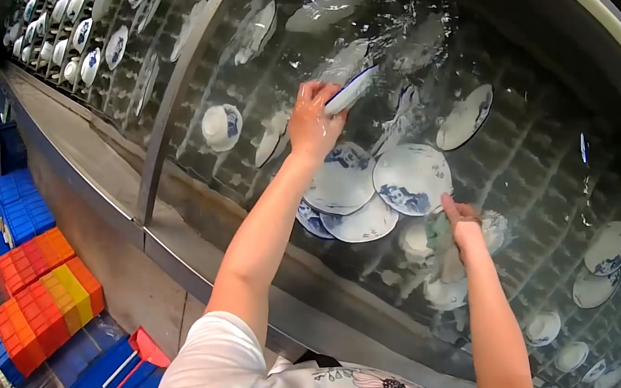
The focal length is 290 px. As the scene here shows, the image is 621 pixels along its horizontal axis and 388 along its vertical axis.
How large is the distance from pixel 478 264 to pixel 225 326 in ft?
1.177

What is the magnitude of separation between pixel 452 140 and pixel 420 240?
0.193 metres

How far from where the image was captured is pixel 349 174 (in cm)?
51.6

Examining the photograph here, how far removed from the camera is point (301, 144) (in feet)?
1.318

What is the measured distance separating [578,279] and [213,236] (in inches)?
34.01

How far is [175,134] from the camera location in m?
0.575

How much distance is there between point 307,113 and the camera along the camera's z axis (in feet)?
1.287

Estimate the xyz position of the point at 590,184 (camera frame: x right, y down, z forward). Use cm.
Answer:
(53.2, -3.0, 34.7)

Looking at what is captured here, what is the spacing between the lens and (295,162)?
40.1 centimetres

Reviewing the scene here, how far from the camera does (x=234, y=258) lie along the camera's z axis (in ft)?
1.158

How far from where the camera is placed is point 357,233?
0.505 m

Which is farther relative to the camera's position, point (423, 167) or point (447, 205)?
point (423, 167)

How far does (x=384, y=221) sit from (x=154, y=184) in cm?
41.7

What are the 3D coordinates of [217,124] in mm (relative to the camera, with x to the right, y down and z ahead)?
(-192, -140, 550)

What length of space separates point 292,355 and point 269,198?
0.271 meters

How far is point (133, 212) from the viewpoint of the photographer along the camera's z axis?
470 mm

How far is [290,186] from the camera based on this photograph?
1.278ft

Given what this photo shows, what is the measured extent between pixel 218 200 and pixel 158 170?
19.5 cm

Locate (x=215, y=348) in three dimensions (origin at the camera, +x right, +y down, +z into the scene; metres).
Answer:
(-0.091, 0.136, 0.220)
